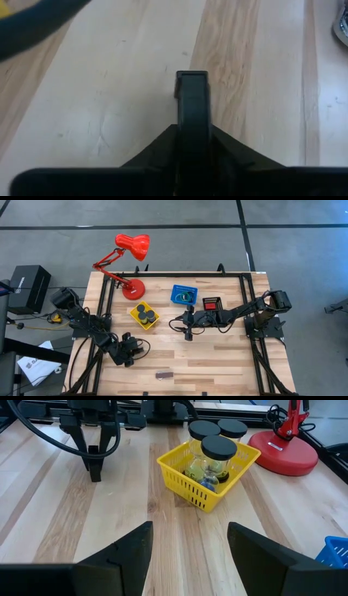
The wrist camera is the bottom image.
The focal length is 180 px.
At what distance from the camera does the yellow basket @ column 190, row 487 appear?
Options: 26.1 inches | 41.6 inches | 10.3 inches | 16.4 inches

10.3 inches

Are you pointing at the yellow basket @ column 190, row 487 closely enough that the miss is under 1.3 inches?
Options: Yes | No

Yes

